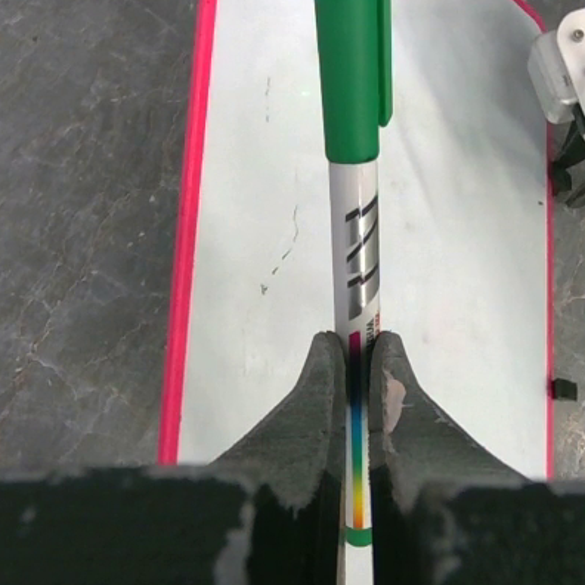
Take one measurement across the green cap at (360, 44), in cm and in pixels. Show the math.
Physical size ≈ 1.4 cm
Opposite edges: (317, 48), (390, 42)
Size in pixels = √((390 − 317)² + (48 − 42)²) = 73 px
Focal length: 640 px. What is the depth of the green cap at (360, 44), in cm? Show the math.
Distance = focal length × physical size / size in pixels = 640 × 1.4 / 73 = 12.3 cm
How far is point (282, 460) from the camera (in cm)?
8.0
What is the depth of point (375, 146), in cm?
12.9
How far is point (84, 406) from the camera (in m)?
0.424
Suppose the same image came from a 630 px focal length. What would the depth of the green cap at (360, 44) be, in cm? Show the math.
Distance = focal length × physical size / size in pixels = 630 × 1.4 / 73 = 12.1 cm
